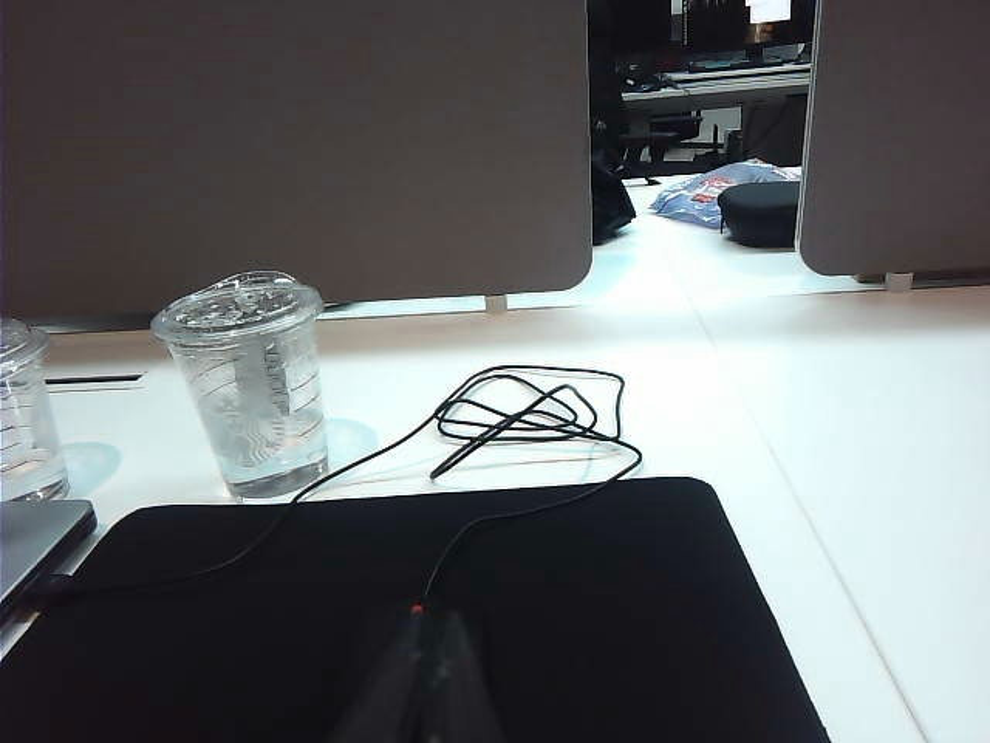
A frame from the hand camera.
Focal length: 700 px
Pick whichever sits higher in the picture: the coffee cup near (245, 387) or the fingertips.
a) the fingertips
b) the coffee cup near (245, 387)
b
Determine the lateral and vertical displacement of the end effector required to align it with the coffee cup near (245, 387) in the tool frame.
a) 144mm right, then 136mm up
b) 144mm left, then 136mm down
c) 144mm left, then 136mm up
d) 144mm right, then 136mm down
b
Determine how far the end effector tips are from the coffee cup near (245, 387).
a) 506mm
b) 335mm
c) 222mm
b
